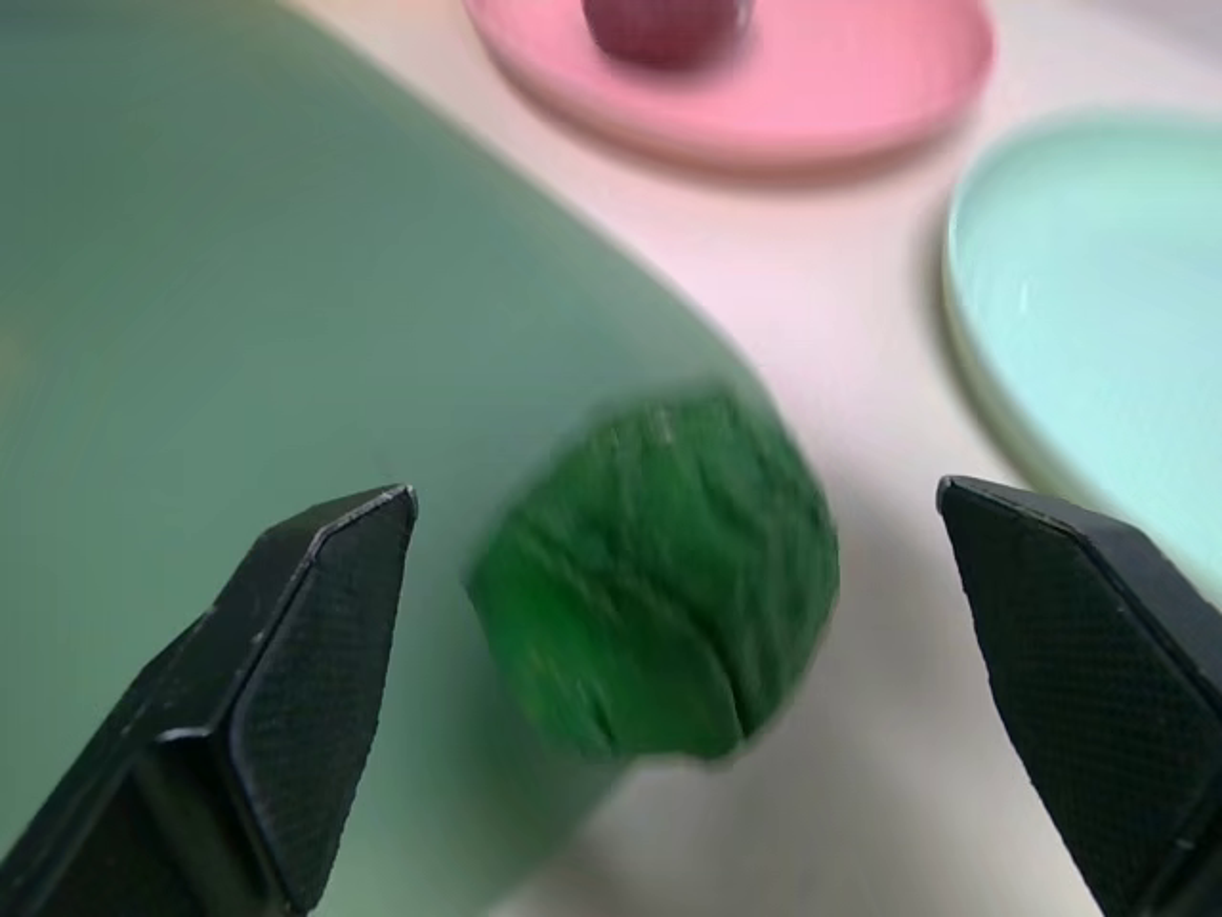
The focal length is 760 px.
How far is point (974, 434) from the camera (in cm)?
18.3
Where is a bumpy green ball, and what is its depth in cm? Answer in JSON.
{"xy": [659, 572], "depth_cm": 9.5}
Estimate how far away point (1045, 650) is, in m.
0.08
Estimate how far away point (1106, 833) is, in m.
0.07
